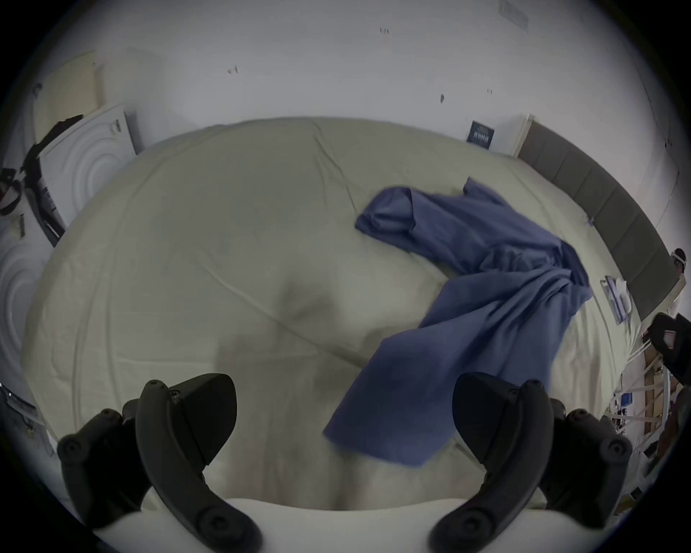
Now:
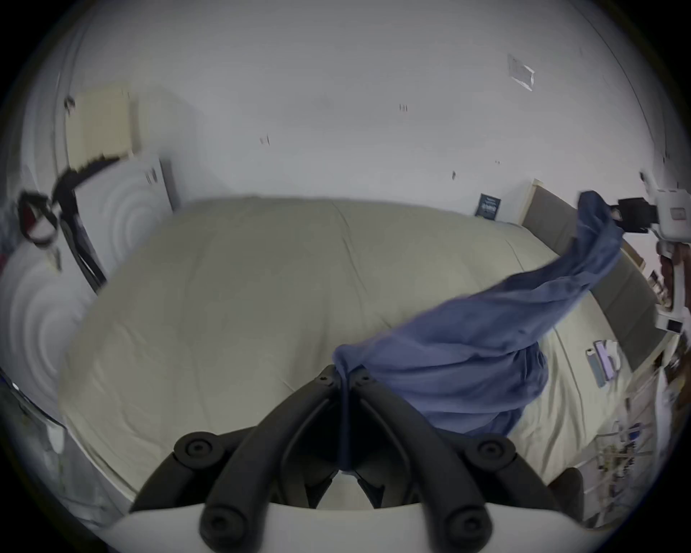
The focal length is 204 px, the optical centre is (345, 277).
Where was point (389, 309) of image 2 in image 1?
[367, 184]
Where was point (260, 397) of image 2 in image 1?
[169, 295]
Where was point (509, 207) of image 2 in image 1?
[503, 139]
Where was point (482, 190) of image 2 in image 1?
[473, 118]
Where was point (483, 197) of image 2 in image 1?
[475, 124]
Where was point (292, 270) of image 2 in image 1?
[245, 161]
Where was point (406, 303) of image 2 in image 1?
[390, 181]
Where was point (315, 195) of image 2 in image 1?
[287, 118]
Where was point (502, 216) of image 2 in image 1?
[495, 146]
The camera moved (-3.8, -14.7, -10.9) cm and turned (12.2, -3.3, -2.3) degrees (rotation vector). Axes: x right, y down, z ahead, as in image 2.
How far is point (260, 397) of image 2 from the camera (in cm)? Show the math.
Same point in image 1: (169, 295)
Lens distortion: too large to triangulate
Depth by eye ≈ 27.4 cm
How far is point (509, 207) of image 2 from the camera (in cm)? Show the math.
Same point in image 1: (503, 139)
Lens distortion: too large to triangulate
Depth by eye ≈ 103.1 cm
